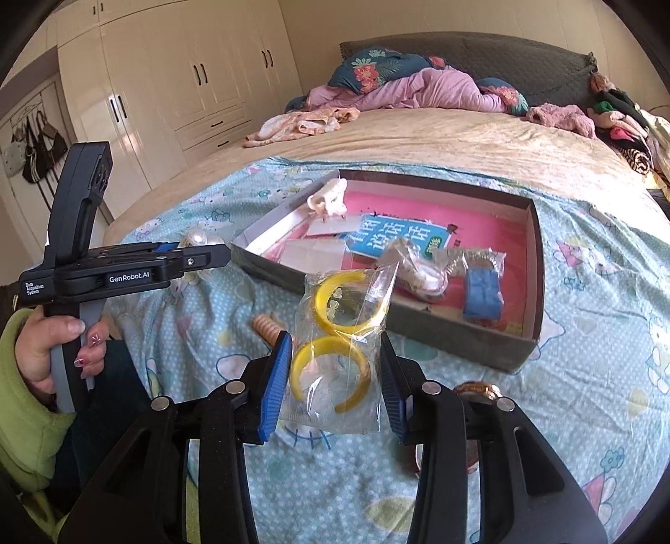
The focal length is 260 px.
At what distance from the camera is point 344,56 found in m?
1.696

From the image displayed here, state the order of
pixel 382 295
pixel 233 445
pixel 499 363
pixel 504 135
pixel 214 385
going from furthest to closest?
1. pixel 504 135
2. pixel 214 385
3. pixel 499 363
4. pixel 382 295
5. pixel 233 445

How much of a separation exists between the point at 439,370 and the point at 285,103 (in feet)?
9.832

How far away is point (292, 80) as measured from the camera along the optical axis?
2272 mm

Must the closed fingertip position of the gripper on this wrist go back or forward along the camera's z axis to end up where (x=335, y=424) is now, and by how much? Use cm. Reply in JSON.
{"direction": "back", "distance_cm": 2.5}

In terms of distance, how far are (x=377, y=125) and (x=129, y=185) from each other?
1.847 meters

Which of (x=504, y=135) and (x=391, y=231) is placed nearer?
(x=391, y=231)

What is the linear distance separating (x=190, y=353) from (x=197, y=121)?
2.278 metres

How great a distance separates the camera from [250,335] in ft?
0.733

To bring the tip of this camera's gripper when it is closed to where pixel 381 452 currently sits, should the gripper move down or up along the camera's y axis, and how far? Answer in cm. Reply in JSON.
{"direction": "down", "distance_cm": 7.7}

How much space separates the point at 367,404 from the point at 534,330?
0.409 ft

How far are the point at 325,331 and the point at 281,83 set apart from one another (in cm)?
299.9

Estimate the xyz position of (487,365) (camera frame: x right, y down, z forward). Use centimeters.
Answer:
(11.3, 6.6, 15.6)

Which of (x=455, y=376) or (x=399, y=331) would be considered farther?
(x=399, y=331)

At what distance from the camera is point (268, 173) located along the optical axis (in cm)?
56.1

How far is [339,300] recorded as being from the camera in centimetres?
12.8

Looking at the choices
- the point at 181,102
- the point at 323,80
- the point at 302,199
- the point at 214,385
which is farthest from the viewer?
the point at 323,80

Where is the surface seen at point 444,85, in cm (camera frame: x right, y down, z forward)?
(60.3, -101.6, 100.6)

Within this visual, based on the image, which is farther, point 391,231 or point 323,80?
point 323,80

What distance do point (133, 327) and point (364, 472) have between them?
312 millimetres

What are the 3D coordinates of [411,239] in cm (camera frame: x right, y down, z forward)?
(8.7, -3.9, 27.2)

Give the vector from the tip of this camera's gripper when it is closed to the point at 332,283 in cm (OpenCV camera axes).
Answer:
(-0.1, -3.2, 0.1)

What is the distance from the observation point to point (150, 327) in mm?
255

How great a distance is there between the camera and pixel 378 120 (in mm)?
952

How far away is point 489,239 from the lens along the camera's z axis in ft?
0.829

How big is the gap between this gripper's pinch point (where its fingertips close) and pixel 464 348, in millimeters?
97

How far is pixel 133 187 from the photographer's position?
1477mm
